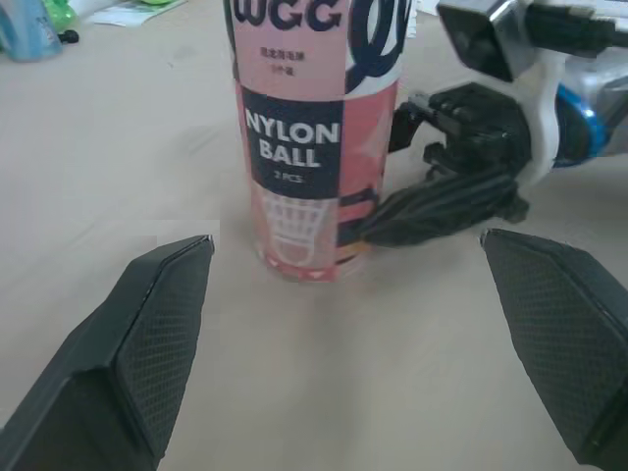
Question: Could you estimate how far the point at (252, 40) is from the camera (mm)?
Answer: about 128 mm

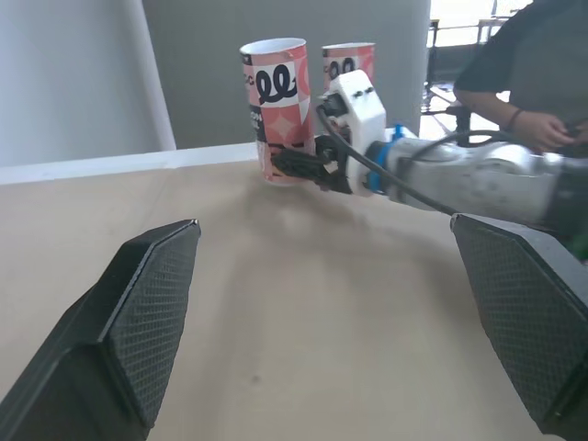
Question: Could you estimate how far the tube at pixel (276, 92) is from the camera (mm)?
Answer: about 383 mm

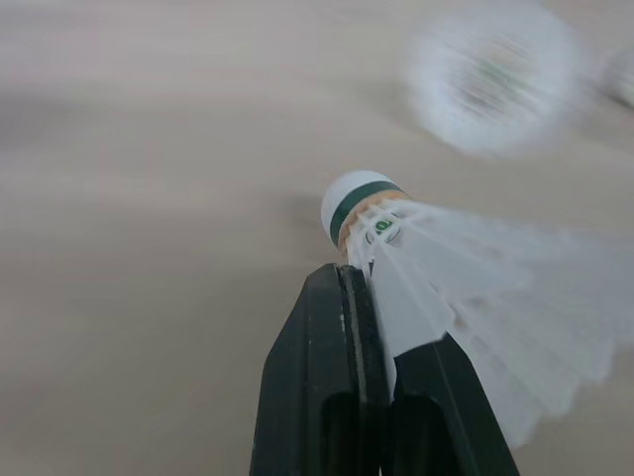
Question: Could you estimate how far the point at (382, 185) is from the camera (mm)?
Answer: about 121 mm

